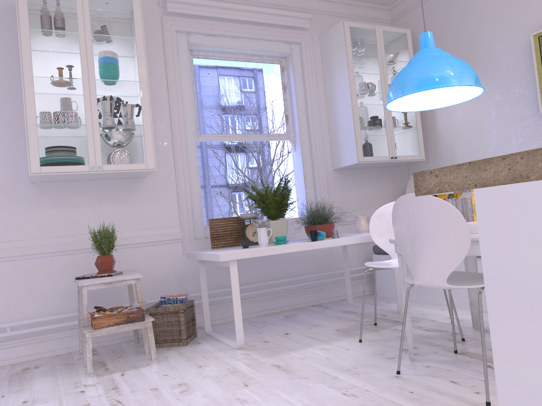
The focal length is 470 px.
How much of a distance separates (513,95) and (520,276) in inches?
144

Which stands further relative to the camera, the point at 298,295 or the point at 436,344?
the point at 298,295

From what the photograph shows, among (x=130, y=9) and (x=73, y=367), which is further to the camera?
(x=130, y=9)

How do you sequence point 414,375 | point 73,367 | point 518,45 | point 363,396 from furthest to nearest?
point 518,45
point 73,367
point 414,375
point 363,396

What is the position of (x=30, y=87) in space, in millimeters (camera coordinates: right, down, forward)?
(-1569, -756, 3069)

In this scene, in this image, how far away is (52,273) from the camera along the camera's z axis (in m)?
3.39

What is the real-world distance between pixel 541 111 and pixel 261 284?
2594mm

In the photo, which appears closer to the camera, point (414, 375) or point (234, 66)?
point (414, 375)

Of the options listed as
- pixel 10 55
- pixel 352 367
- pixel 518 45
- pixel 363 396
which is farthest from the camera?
pixel 518 45

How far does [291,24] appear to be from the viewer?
4.37 m

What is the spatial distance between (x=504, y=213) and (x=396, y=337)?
2.35 meters

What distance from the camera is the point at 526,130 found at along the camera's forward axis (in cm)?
375

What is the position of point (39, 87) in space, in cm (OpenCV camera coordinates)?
(-152, -76, 309)

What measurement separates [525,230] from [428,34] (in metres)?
2.40

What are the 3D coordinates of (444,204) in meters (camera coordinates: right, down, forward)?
(0.70, 0.01, 1.91)

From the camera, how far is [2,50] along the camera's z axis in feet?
11.1

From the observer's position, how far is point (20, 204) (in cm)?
334

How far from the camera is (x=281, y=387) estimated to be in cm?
221

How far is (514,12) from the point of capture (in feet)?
12.4

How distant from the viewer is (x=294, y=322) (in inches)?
142

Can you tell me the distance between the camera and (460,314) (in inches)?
131

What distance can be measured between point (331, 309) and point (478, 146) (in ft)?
6.38

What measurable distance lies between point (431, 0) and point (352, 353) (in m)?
3.55
